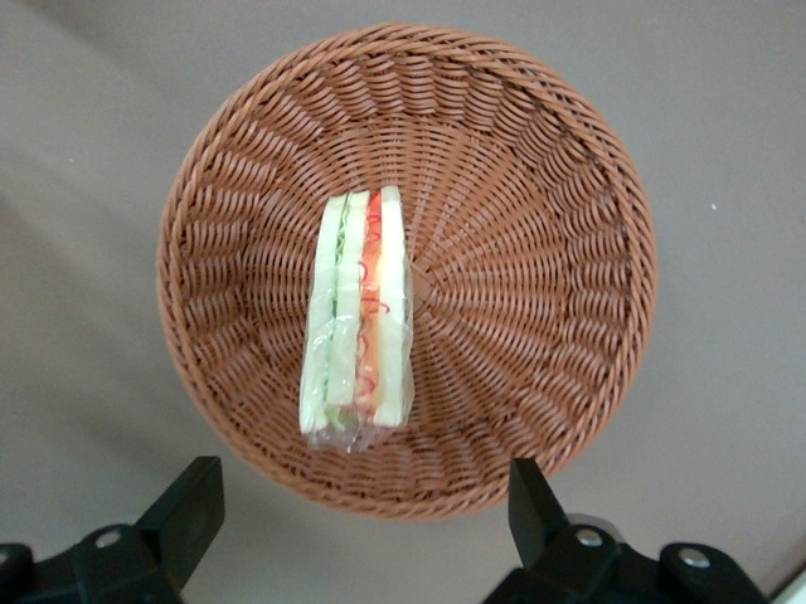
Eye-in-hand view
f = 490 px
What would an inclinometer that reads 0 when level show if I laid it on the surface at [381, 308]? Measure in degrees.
38 deg.
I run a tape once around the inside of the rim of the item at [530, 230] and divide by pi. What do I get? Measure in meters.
0.274 m.
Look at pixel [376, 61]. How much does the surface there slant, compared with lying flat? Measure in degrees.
53 deg.
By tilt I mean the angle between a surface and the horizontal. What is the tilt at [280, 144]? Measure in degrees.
62 deg.
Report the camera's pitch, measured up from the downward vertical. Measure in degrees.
10 deg.
